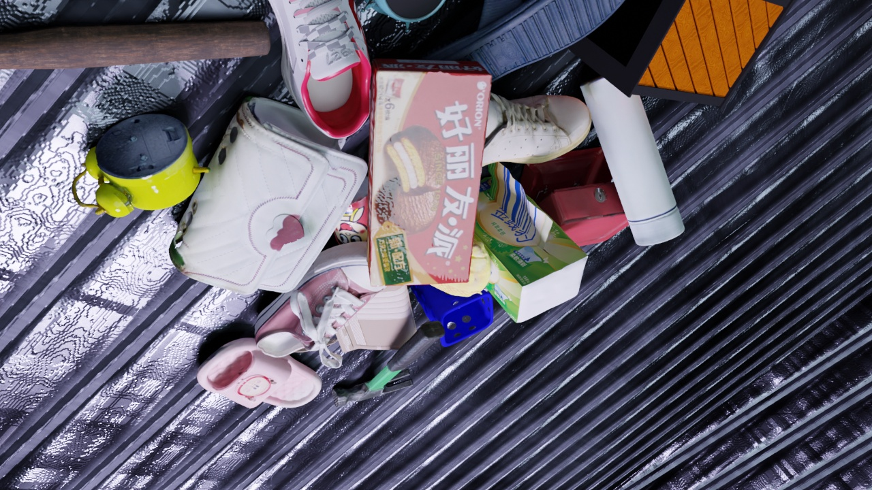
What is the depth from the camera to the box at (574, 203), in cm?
91.1
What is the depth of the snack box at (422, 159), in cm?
65.9
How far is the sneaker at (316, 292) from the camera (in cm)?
77.9
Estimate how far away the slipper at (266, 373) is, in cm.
90.3
